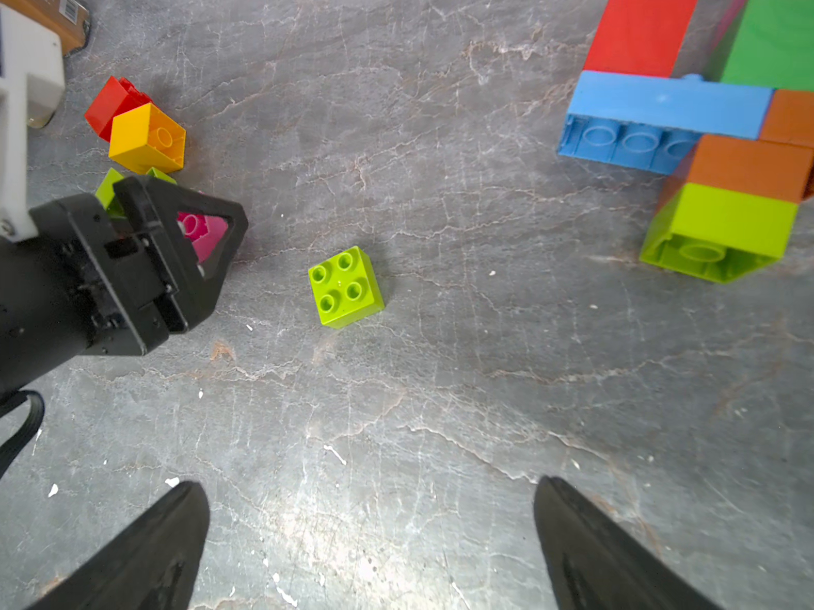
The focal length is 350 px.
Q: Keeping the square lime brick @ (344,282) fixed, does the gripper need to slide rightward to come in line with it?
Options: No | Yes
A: No
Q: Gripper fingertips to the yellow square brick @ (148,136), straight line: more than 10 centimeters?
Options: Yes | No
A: Yes
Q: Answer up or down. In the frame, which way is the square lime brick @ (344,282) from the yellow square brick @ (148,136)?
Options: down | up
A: down
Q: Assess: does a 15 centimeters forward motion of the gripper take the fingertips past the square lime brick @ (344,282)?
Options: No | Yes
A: Yes
